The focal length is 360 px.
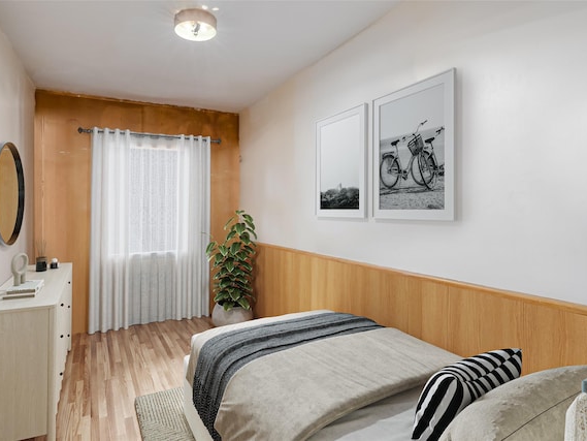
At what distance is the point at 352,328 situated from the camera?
2144mm

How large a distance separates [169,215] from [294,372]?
3.26 meters

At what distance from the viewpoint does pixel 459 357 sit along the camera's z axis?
1758 millimetres

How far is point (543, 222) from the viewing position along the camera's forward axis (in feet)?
5.19

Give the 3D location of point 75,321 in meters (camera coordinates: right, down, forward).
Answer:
(-2.45, 1.13, 3.95)

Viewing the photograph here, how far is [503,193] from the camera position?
68.3 inches

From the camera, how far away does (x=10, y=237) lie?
8.79ft

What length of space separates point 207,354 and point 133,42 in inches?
93.8

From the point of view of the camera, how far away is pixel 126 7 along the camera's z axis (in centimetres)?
226

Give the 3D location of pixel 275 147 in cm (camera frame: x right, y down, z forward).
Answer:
(-19, -79, 385)

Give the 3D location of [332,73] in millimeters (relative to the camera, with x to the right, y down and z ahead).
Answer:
(318, -1198, 2931)

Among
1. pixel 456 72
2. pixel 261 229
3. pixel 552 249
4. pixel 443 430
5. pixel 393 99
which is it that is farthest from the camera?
pixel 261 229

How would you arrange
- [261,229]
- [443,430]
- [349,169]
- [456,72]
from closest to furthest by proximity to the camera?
[443,430] → [456,72] → [349,169] → [261,229]

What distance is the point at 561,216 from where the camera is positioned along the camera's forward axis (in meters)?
1.52

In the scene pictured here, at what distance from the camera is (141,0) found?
2186 mm

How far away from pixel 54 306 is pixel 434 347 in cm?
218

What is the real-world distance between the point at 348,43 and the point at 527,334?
2.26m

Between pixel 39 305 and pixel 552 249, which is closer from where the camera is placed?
pixel 552 249

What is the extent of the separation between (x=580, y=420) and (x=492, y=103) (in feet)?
5.42

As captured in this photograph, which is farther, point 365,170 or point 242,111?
point 242,111

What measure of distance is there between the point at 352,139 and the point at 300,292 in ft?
4.68

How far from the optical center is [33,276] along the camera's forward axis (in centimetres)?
288

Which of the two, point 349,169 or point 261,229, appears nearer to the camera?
point 349,169
